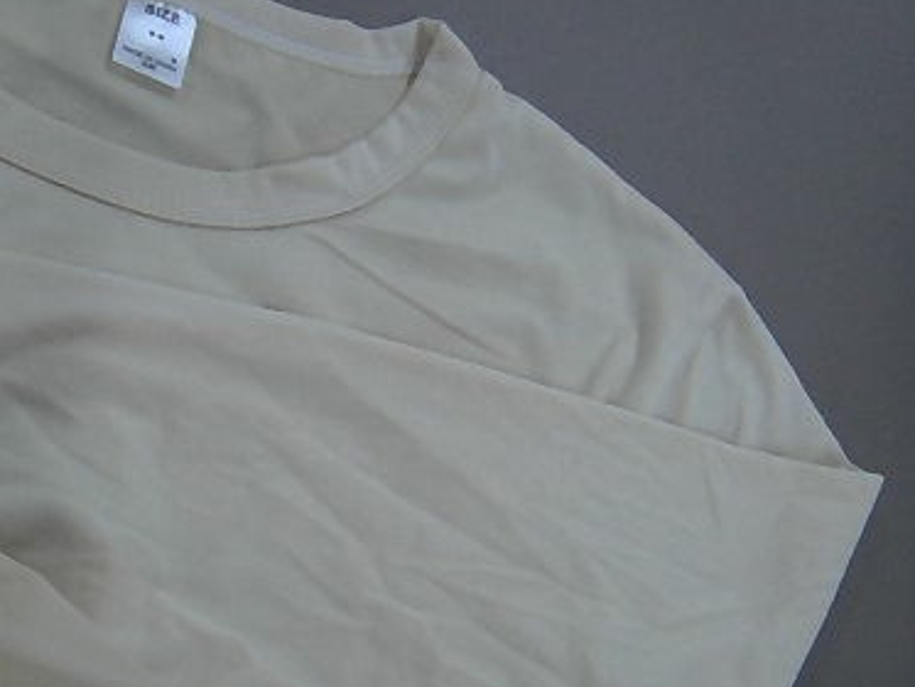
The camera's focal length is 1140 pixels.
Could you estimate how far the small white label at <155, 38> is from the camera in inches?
13.0 inches.
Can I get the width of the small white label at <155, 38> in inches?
The small white label at <155, 38>: about 0.8 inches.
